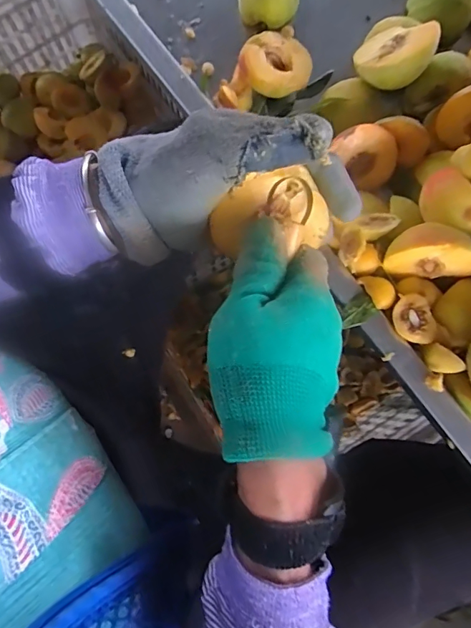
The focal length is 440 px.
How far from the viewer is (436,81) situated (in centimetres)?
38.9

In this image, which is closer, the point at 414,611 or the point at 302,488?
the point at 302,488

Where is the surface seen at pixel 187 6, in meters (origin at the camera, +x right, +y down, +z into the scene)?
(-0.050, -0.322, 0.457)

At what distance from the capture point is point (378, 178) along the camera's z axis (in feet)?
1.307

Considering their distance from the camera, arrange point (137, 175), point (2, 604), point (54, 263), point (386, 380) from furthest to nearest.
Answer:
1. point (386, 380)
2. point (54, 263)
3. point (137, 175)
4. point (2, 604)

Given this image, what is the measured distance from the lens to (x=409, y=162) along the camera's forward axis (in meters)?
0.399

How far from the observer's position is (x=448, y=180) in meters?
0.337

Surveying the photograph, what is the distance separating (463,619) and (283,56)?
2.767ft

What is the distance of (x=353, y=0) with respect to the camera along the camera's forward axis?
0.472m

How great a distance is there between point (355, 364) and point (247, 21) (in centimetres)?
51.9

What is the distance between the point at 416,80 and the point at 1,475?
17.13 inches

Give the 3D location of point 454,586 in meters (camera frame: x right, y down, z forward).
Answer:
(0.164, 0.205, 0.344)

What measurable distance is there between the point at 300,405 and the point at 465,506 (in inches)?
9.61

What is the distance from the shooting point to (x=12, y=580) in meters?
0.183

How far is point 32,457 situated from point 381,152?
34.9cm

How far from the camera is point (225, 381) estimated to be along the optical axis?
21.1 cm

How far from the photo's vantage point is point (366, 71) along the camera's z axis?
1.260ft

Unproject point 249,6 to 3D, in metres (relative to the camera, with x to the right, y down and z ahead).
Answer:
(0.014, -0.305, 0.435)

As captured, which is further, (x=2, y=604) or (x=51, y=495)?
(x=51, y=495)

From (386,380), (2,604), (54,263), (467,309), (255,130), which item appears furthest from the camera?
(386,380)

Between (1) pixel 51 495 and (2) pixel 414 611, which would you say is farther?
(2) pixel 414 611

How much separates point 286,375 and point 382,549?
0.239m

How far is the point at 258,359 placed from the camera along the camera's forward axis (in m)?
0.205
